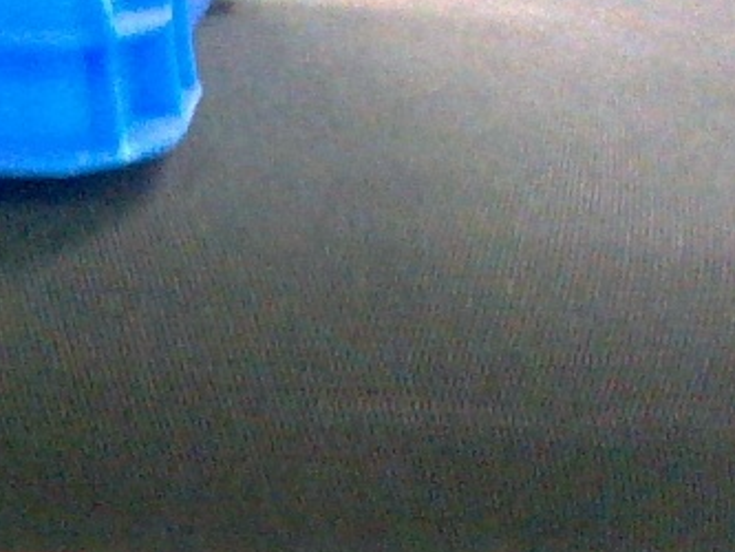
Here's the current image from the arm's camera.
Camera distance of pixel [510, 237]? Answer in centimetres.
21.9 cm
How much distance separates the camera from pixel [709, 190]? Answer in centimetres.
25.3 cm
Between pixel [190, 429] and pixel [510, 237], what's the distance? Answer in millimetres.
92 mm
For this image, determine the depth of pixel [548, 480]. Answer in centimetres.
18.2 cm
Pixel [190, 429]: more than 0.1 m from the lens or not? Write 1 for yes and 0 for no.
1
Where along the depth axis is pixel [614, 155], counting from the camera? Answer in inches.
10.7 in
